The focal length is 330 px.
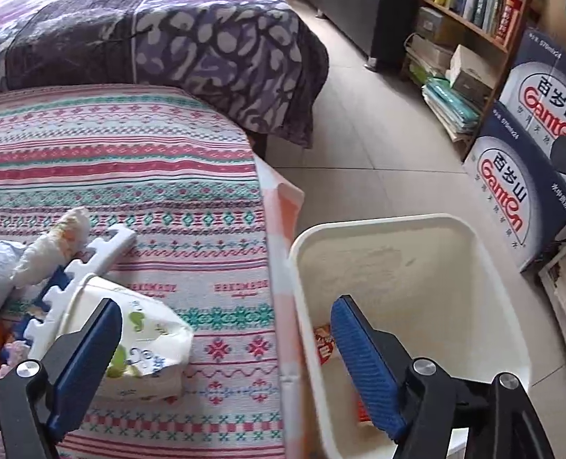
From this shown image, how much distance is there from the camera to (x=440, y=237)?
342 millimetres

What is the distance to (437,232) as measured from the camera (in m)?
0.34

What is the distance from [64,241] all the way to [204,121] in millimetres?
249

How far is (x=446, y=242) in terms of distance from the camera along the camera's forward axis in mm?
344

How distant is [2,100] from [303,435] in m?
0.63

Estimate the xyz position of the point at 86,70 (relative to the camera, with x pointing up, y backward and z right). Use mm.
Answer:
(269, -420, -317)

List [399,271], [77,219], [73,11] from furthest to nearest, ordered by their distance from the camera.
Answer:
[73,11], [399,271], [77,219]

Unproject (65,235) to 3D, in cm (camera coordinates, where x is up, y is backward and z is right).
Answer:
(-0.6, -21.5, -17.1)

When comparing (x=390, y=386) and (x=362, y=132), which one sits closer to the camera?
(x=390, y=386)

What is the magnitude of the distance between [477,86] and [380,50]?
18.39 inches

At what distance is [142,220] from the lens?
0.884 feet

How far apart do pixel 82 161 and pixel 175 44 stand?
26.5cm

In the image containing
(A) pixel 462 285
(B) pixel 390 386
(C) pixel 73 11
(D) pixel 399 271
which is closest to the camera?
(B) pixel 390 386

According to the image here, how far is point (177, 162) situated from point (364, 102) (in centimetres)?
83.7

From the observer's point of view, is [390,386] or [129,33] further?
[129,33]

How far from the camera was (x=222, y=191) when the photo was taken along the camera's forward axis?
0.980 ft

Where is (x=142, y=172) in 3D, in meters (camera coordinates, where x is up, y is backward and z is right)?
(0.057, -0.302, -0.141)

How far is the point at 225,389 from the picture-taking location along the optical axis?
0.20m

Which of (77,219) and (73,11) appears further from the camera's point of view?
(73,11)

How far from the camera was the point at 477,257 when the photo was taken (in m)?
0.31

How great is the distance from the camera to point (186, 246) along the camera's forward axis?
262mm

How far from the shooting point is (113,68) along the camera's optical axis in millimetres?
431

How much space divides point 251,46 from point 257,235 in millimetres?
342
